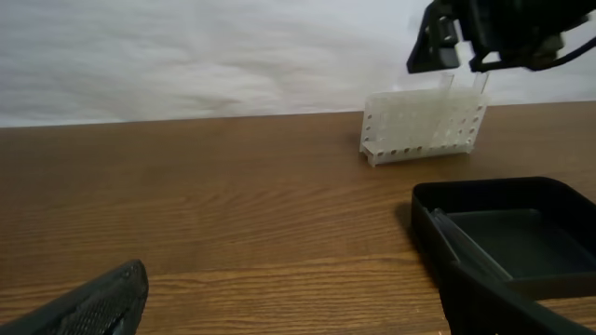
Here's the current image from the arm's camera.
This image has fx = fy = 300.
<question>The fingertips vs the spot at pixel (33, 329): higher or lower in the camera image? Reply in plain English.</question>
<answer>The fingertips are higher in the camera image.</answer>
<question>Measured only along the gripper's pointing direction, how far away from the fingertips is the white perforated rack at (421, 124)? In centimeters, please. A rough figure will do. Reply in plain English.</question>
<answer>Measured along the approach axis, the fingertips are short of the white perforated rack at (421, 124) by 36 cm.</answer>
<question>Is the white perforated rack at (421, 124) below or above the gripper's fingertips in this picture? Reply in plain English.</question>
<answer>The white perforated rack at (421, 124) appears above the gripper's fingertips in the picture.</answer>
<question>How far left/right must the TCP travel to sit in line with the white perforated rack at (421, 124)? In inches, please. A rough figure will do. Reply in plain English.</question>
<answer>Relative to the jaws, the side-to-side position of the white perforated rack at (421, 124) is 7 in to the right.</answer>
